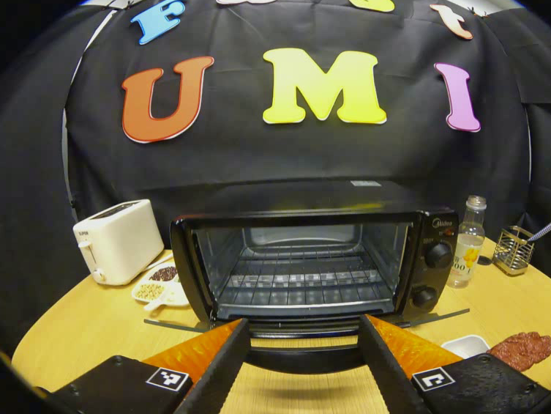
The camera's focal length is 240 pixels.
Quick check: how far is the spot at (x=126, y=207) from the small white dish seen at (x=465, y=343)? -> About 27 in.
Quick one: the spot at (x=421, y=371) nearer the lens than the small white dish seen at (x=465, y=343)? -> Yes.
At what distance from the camera does the spot at (x=152, y=183) appear? -> About 24 in.
